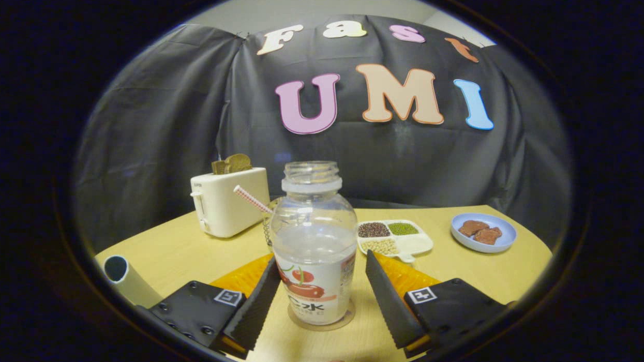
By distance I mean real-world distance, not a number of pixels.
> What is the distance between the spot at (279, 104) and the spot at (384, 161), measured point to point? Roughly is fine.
Approximately 547 mm.
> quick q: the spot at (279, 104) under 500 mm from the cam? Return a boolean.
False
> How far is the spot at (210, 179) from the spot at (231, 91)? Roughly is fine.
Approximately 841 mm.
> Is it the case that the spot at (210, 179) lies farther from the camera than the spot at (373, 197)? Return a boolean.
False
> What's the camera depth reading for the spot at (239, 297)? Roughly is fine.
Approximately 59 mm.
